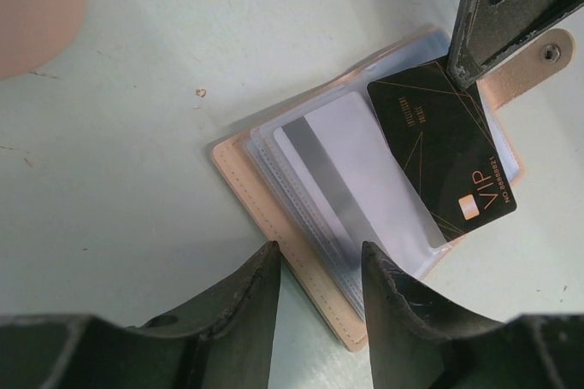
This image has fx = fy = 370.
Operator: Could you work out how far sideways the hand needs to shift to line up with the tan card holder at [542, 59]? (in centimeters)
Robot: 12.0 cm to the right
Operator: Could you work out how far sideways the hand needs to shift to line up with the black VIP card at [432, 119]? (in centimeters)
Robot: 5.4 cm to the right
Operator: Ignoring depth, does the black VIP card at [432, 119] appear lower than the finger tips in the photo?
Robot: no
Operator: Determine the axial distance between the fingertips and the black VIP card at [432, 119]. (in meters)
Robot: about 0.065 m
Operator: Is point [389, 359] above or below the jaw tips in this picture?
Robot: below
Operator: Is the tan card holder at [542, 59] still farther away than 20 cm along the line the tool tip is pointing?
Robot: no
